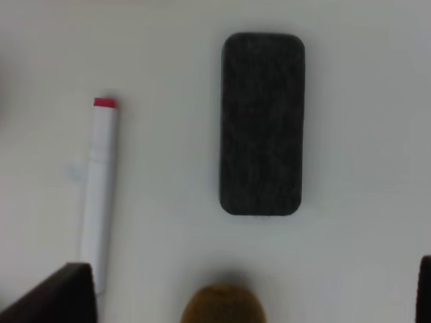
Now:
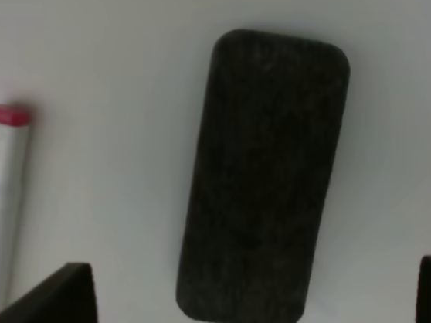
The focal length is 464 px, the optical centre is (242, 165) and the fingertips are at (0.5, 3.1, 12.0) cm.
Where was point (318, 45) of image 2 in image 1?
[283, 36]
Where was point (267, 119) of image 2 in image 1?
[261, 82]
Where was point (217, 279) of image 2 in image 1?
[245, 185]
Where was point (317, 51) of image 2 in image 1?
[283, 39]
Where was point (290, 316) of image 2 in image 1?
[293, 204]
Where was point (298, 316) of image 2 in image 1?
[298, 204]
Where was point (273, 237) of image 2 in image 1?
[275, 155]
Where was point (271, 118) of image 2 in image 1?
[263, 81]
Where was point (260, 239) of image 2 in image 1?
[268, 156]
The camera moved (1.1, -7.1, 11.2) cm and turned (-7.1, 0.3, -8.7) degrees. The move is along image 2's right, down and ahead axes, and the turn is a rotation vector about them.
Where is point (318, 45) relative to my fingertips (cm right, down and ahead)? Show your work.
In image 1: (283, 36)
Lens distortion: small
With the camera's turn undone = (283, 36) rotated by (7.1, -0.3, 8.7) degrees = (307, -20)
Disparity in y = -20 − 45 = -65 px
Pixels from centre = -20 − 165 = -185 px
Depth = (focal length × move down − pixels from centre × move ahead) ÷ disparity = (464 × (-7.1) − (-185) × 11.2) ÷ (-65) = (-3294.4 − (-2072)) ÷ (-65) = -1222.4 ÷ (-65) = 18.8 cm
Right of the camera = (x − centre x) × depth ÷ focal length = (318 − 242) × 18.8 ÷ 464 = 3.1 cm
Down from the camera = (y − centre y) × depth ÷ focal length = (45 − 165) × 18.8 ÷ 464 = -4.9 cm
Offset = (right, down, depth) − fingertips = (3.1, -4.9, 18.8) − (0.5, 3.1, 12.0) = (2.6, -8.0, 6.8) cm
Would closing now pinch that exact spot? no
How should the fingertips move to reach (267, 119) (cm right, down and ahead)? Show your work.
In image 1: (261, 82)
Lens distortion: small
With the camera's turn undone = (261, 82) rotated by (7.1, -0.3, 8.7) degrees = (276, 25)
Disparity in y = 25 − 119 = -94 px
Pixels from centre = 25 − 165 = -140 px
Depth = (focal length × move down − pixels from centre × move ahead) ÷ disparity = (464 × (-7.1) − (-140) × 11.2) ÷ (-94) = (-3294.4 − (-1568)) ÷ (-94) = -1726.4 ÷ (-94) = 18.4 cm
Right of the camera = (x − centre x) × depth ÷ focal length = (267 − 242) × 18.4 ÷ 464 = 1.0 cm
Down from the camera = (y − centre y) × depth ÷ focal length = (119 − 165) × 18.4 ÷ 464 = -1.8 cm
Offset = (right, down, depth) − fingertips = (1.0, -1.8, 18.4) − (0.5, 3.1, 12.0) = (0.5, -4.9, 6.4) cm
Would closing now pinch that exact spot? no
